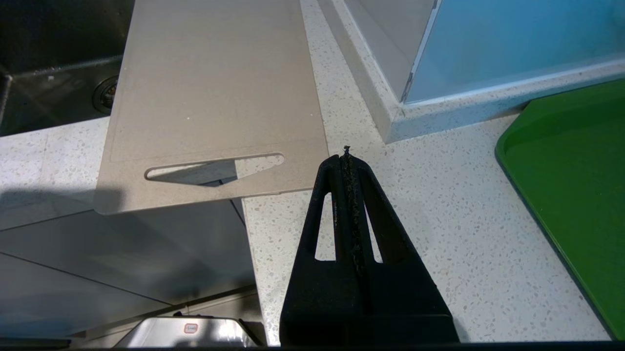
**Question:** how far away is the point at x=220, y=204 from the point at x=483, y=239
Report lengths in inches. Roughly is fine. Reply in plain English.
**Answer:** The Euclidean distance from the point at x=483, y=239 to the point at x=220, y=204 measures 12 in.

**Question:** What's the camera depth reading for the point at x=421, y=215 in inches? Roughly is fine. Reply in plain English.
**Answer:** From the look of it, the point at x=421, y=215 is 13 in from the camera.

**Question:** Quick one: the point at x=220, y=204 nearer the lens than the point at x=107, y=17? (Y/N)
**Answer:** Y.

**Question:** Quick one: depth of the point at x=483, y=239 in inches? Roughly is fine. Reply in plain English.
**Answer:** The depth of the point at x=483, y=239 is 12 in.

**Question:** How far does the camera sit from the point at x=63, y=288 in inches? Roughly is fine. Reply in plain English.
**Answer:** The point at x=63, y=288 lies at roughly 22 in from the camera.

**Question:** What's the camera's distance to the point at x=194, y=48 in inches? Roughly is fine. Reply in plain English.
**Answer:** The estimated depth of the point at x=194, y=48 from the camera is 17 in.

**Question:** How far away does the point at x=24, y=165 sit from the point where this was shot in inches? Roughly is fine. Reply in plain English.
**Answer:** The camera is separated from the point at x=24, y=165 by 14 in.

